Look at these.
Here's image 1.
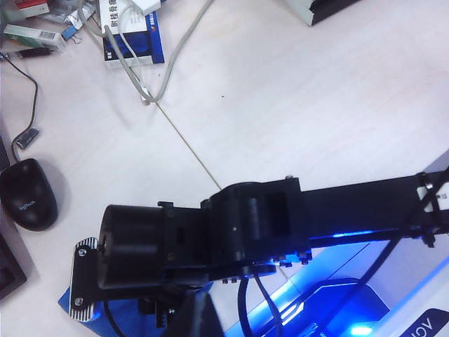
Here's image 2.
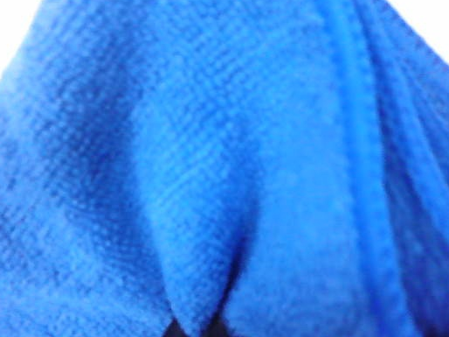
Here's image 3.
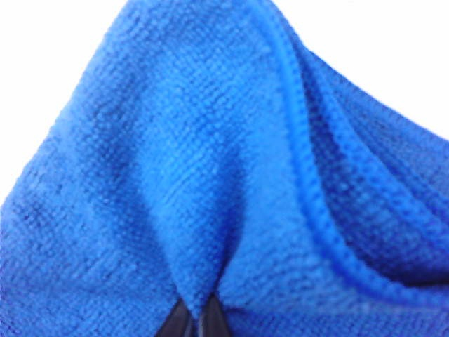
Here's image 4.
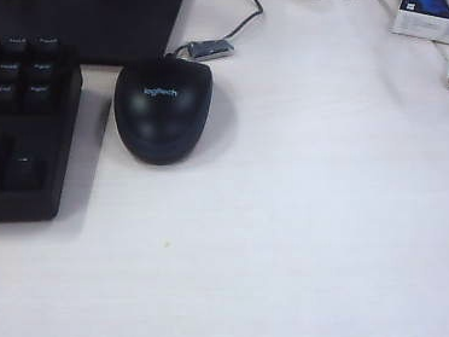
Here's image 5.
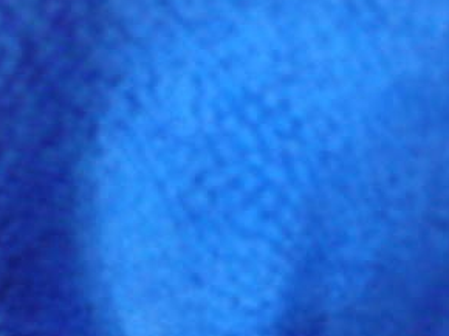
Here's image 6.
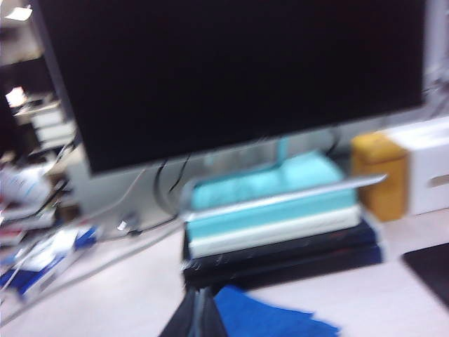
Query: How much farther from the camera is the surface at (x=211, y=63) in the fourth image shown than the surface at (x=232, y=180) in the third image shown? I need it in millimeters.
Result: 338 mm
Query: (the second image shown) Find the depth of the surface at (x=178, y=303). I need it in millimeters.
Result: 93 mm
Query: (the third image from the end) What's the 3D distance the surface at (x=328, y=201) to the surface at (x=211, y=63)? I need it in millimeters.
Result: 170 mm
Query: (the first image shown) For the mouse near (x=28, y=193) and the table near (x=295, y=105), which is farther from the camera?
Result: The table
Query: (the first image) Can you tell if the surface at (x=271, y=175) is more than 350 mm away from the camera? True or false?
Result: True
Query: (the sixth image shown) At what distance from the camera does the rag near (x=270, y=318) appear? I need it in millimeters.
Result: 398 mm
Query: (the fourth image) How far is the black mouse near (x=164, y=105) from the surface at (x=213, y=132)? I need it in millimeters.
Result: 47 mm
